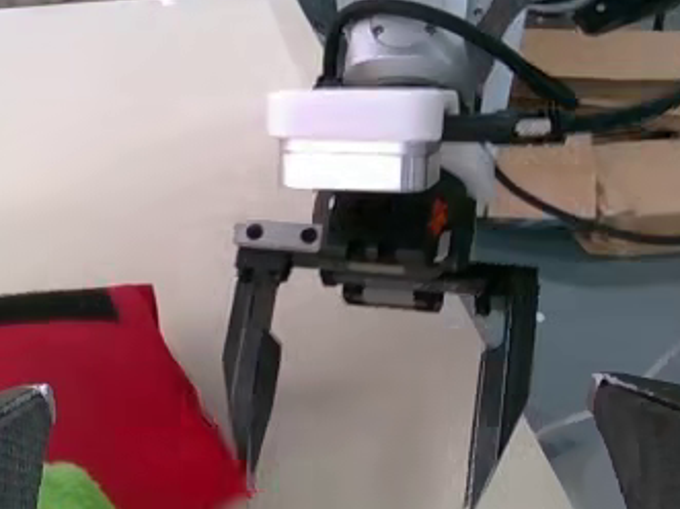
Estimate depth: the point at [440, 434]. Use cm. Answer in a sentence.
The depth at the point at [440, 434] is 31.9 cm.
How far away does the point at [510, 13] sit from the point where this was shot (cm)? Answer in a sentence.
From the viewpoint of this photo, the point at [510, 13] is 31.7 cm away.
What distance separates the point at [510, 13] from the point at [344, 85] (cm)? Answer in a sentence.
The direct distance between the point at [510, 13] and the point at [344, 85] works out to 7.2 cm.
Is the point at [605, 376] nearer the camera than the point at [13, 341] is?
yes
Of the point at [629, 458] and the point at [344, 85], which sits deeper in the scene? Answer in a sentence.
Measured from the camera, the farther of the point at [629, 458] and the point at [344, 85] is the point at [344, 85].
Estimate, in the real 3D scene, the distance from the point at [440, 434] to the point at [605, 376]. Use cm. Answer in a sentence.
The distance of the point at [440, 434] from the point at [605, 376] is about 22.0 cm.
